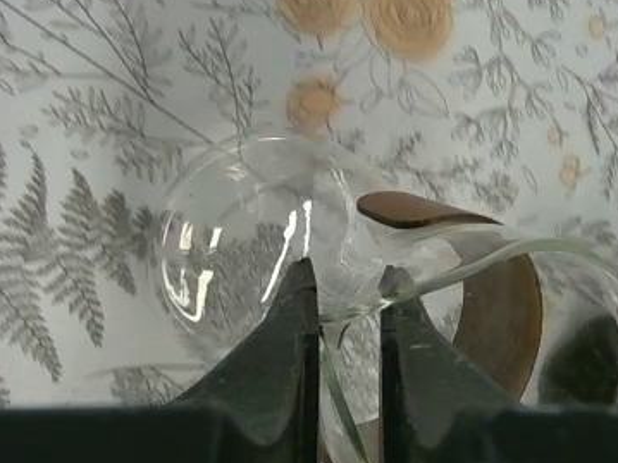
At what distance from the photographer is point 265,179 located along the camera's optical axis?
0.256m

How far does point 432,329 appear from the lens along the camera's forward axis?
0.350 feet

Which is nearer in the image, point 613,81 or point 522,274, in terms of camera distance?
point 522,274

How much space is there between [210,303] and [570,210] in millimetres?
169

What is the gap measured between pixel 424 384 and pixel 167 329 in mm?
181

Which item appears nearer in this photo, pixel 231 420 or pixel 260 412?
pixel 231 420

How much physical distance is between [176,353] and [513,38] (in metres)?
0.189

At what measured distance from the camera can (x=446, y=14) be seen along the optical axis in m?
0.270

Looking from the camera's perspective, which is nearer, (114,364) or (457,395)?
(457,395)

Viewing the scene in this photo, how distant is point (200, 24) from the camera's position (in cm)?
23.9

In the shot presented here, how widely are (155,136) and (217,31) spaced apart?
4.4 cm

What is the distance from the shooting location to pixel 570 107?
0.297 meters

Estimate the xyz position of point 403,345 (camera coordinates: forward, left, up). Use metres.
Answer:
(0.099, -0.014, -0.017)

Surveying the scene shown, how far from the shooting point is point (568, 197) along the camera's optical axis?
30.4 centimetres

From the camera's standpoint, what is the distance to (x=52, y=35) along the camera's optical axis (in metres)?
0.225

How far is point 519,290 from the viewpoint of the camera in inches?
7.34

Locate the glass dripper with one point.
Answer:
(203,252)

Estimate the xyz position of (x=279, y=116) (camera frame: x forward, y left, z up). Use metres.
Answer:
(0.254, 0.011, 0.043)
